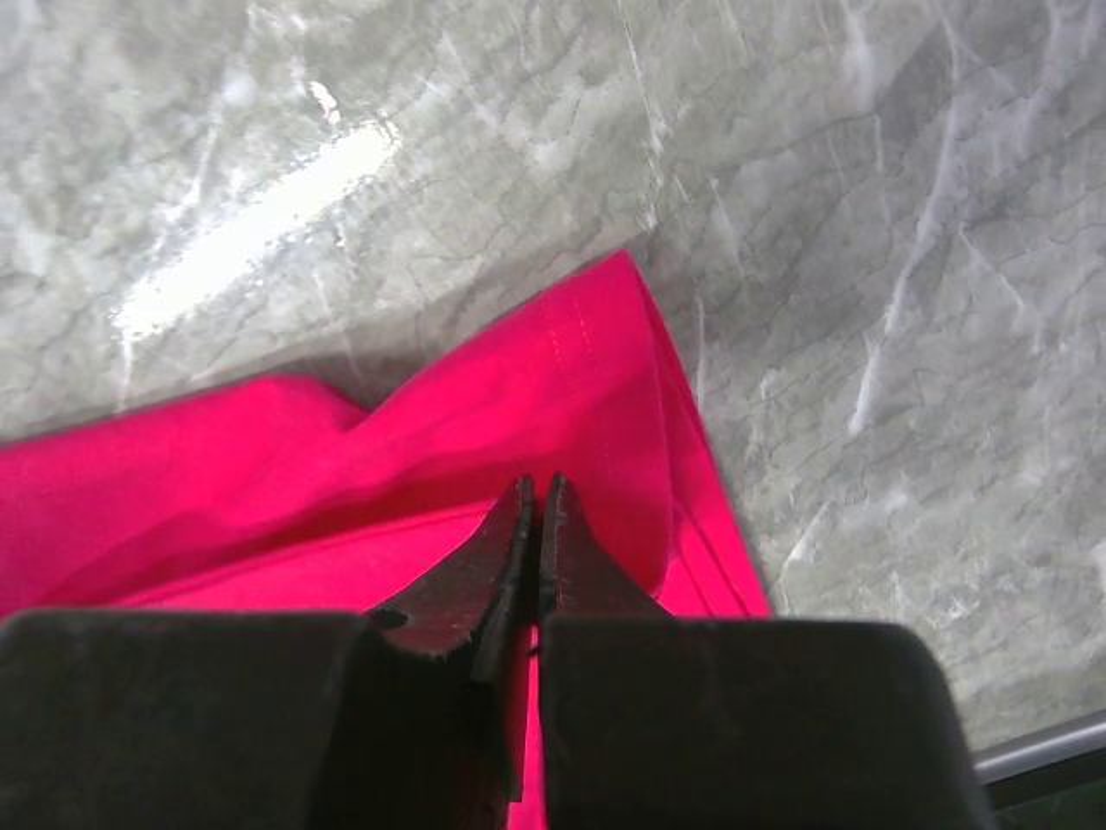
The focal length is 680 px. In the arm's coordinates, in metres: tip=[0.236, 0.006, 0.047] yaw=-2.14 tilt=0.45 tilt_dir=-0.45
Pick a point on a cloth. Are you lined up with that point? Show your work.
Cloth: at (263, 493)
Where the gripper would land: (554, 435)
Gap right in the image ~ -0.082 m
Gap up in the image ~ -0.020 m
Image right, in the arm's axes = (cos(yaw), sin(yaw)) = (cos(-2.14), sin(-2.14)) = (-0.539, -0.842)
Image up, in the arm's axes = (-sin(yaw), cos(yaw)) = (0.842, -0.539)
Move = gap right * image right + gap up * image up = -0.082 * (-0.539, -0.842) + (-0.020) * (0.842, -0.539) = (0.027, 0.080) m
New position = tip + move = (0.236, 0.006) + (0.027, 0.080) = (0.263, 0.086) m
Length of the move = sqrt(0.027**2 + 0.080**2) = 0.084 m
Lined up (within 0.02 m)? 0.084 >= 0.02, so no
